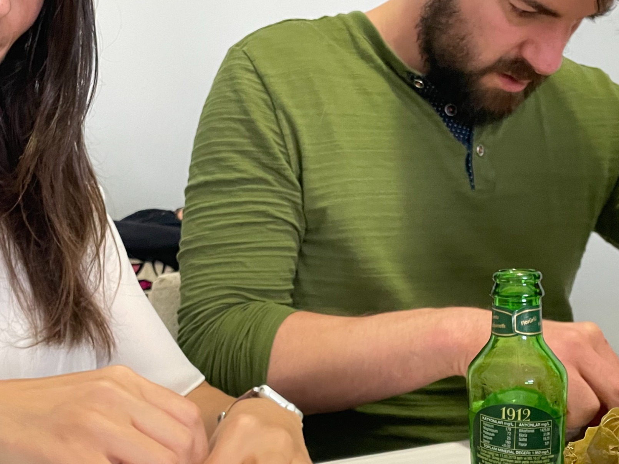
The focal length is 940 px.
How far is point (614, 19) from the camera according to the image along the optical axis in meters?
3.28

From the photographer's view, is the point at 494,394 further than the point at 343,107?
No

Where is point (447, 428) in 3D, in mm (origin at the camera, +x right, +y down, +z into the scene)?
(215, 308, 1474)

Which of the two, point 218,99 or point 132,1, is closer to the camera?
point 218,99

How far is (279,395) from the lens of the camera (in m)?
1.01

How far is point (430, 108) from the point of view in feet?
5.12

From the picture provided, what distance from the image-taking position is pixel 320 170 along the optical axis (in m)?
1.48

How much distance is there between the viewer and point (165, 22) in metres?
2.93

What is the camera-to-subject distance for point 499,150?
1594mm

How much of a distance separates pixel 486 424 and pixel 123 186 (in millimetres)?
2315

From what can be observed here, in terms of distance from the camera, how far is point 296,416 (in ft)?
3.14

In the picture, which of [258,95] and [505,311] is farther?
[258,95]

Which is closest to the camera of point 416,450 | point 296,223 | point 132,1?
point 416,450

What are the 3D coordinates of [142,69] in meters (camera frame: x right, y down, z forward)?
(-0.52, -0.50, 2.91)

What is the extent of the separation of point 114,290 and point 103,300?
0.07 ft

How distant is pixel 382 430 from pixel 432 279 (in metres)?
0.26

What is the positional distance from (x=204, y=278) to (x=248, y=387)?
0.64ft

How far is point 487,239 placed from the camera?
1574mm

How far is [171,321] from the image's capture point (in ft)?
7.81

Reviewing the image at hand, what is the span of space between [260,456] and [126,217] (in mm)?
2066

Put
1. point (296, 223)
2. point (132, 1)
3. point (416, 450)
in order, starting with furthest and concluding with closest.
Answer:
point (132, 1)
point (296, 223)
point (416, 450)

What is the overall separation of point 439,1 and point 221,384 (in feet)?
2.26

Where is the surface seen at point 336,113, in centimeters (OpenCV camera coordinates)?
(4, -19, 151)
